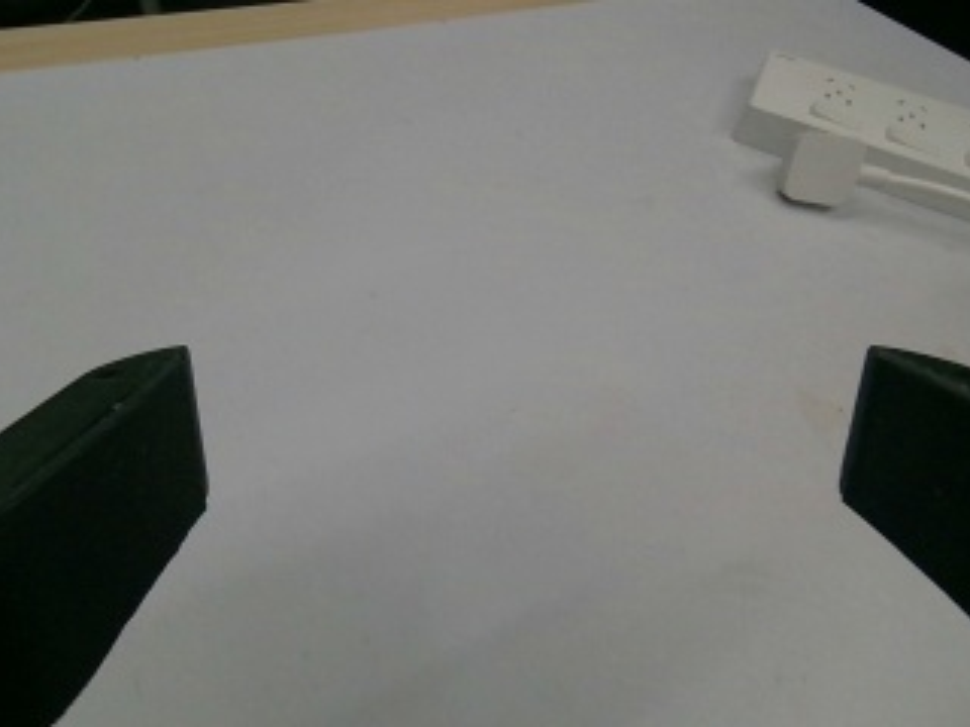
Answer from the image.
What are the camera-frame x, y, z coordinates of the plug, in mm? The axes are x right, y down, z forward.
185, -108, 349
Identify the power strip and give its position relative to the camera as x, y, z in mm, using the axes x right, y down, z forward.
265, -131, 382
